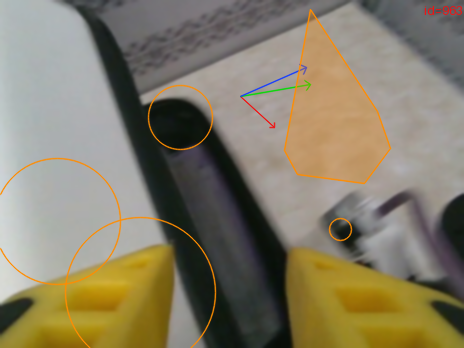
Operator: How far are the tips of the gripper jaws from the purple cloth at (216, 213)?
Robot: 30.7cm
